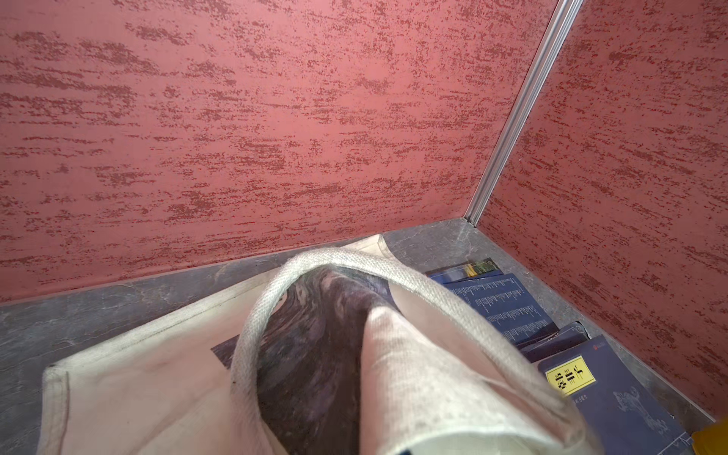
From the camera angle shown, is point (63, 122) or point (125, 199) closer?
point (63, 122)

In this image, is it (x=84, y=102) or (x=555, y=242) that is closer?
(x=84, y=102)

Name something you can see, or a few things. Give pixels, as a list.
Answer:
- bag (118, 385)

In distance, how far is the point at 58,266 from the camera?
0.40 m

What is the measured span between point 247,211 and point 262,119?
6.57 inches

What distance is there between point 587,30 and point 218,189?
0.83m

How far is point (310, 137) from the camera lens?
46.6 centimetres

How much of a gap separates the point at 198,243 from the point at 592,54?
2.962 feet

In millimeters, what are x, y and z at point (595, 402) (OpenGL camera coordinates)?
(306, -216, -332)

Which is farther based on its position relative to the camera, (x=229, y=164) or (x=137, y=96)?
(x=229, y=164)

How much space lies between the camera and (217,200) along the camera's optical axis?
17.88 inches

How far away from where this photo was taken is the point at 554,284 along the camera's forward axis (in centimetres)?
68.7

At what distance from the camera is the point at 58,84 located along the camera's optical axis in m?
0.29

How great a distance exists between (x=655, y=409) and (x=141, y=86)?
785 millimetres

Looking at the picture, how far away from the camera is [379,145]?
0.55 metres

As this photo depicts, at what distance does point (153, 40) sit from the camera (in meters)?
0.31

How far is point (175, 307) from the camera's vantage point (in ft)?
1.35

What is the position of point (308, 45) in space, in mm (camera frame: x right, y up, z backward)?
(-80, 254, -384)
